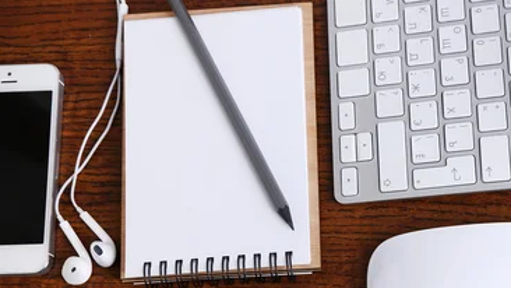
> Find the depth of the white computer mouse @ (x=474, y=280). (in cm) No need to be exact. Write numbers in words.
fifty-one centimetres
> Next: overall length of the white earbud @ (x=76, y=263). (in cm) No need to be exact. Write numbers in words.
four centimetres
> Give me a length estimate for the spiral notebook @ (x=208, y=155). (in cm) No need to be exact. Write numbers in words.
fifteen centimetres
> How wide should I open the fingers to get around the spiral notebook @ (x=208, y=155)? (in cm) No need to be exact. Write numbers in words.
eleven centimetres
> How far from the camera would you say the keyboard key @ (x=393, y=157) is? (in cm) No need to be exact. Write numbers in words.
fifty-four centimetres
> The length of the keyboard key @ (x=393, y=157) is what? (in cm) No need to be exact. Write numbers in words.
four centimetres
